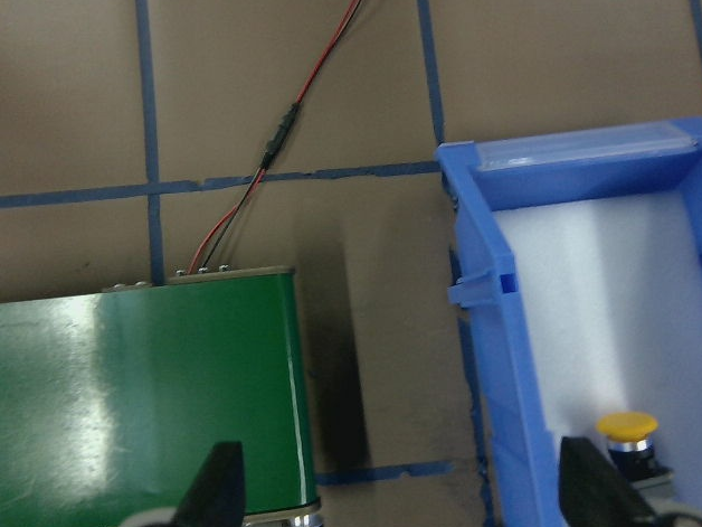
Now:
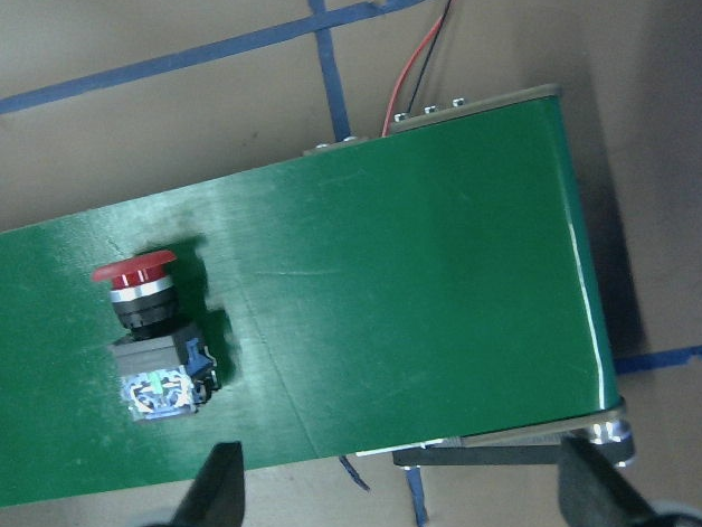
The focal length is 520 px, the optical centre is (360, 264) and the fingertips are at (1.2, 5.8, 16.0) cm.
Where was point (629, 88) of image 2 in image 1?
[370, 267]
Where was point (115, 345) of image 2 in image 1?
out of view
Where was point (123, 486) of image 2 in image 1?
out of view
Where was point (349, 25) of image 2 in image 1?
[174, 194]
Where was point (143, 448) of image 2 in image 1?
out of view
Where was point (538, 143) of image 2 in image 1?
[271, 305]
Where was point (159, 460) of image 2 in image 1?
out of view
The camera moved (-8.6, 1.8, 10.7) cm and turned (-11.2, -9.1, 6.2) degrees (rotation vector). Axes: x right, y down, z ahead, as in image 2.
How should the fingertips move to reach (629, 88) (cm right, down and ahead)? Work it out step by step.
In image 1: (370, 267)
Lens distortion: small
Corrected for the turn = (370, 267) rotated by (11.2, 9.1, -6.2) degrees = (449, 158)
Shift in x = 449 - 629 = -180 px
Pixels from centre = 449 - 360 = 89 px
Depth = (focal length * move right - pixels from centre * move ahead) / shift = (520 * (-8.6) - 89 * 10.7) / (-180) = (-4472 - 952.3) / (-180) = -5424.3 / (-180) = 30.1 cm
Right of the camera = (x - centre x) * depth / focal length = (629 - 360) * 30.1 / 520 = 15.6 cm
Down from the camera = (y - centre y) * depth / focal length = (88 - 264) * 30.1 / 520 = -10.2 cm
Offset = (right, down, depth) - fingertips = (15.6, -10.2, 30.1) - (1.2, 5.8, 16.0) = (14.4, -16.0, 14.1) cm
Would the fingertips close on that exact spot? no
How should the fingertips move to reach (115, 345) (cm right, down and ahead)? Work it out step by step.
In image 1: out of view, so can't triangulate
Depth by eye: about 25.1 cm
Right of the camera = (x - centre x) * depth / focal length = (115 - 360) * 25.1 / 520 = -11.8 cm
Down from the camera = (y - centre y) * depth / focal length = (345 - 264) * 25.1 / 520 = 3.9 cm
Offset = (right, down, depth) - fingertips = (-11.8, 3.9, 25.1) - (1.2, 5.8, 16.0) = (-13.0, -1.9, 9.1) cm
Would the fingertips close on that exact spot? no
